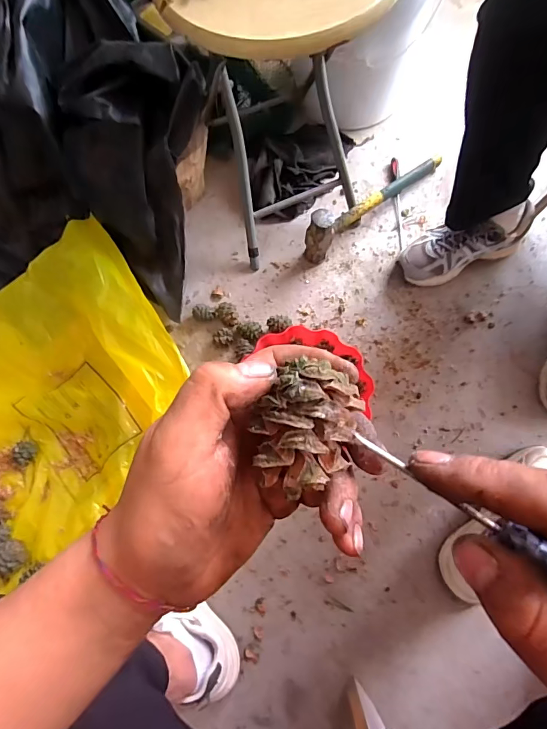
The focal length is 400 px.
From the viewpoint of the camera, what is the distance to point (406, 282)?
0.804 metres

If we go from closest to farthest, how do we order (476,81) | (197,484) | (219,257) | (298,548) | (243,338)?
1. (197,484)
2. (476,81)
3. (298,548)
4. (243,338)
5. (219,257)

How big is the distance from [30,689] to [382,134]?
3.418 feet

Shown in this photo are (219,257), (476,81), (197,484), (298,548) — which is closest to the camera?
(197,484)

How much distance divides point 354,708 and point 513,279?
77.4cm

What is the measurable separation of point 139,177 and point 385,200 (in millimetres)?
478

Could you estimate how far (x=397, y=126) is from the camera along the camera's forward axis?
902mm

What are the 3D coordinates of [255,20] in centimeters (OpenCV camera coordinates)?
(-1.9, -36.4, 42.5)

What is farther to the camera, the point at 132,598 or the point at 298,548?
the point at 298,548

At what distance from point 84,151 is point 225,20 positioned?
1.202 ft

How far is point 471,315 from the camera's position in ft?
2.537

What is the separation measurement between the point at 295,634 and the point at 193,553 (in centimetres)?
59.2

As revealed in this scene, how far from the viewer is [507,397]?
2.362 feet

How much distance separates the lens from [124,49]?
63.4 cm

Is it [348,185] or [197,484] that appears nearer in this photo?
[197,484]

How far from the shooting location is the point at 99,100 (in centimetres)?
63.6

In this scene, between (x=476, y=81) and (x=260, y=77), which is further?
(x=260, y=77)

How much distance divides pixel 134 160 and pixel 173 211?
0.318 ft

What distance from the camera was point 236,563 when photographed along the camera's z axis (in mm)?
203

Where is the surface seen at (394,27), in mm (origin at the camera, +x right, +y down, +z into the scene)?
(223, -624, 743)

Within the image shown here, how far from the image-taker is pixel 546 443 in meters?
0.709

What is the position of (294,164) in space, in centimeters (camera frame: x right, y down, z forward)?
(4.5, -42.4, 85.4)

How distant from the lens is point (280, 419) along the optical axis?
0.168 metres
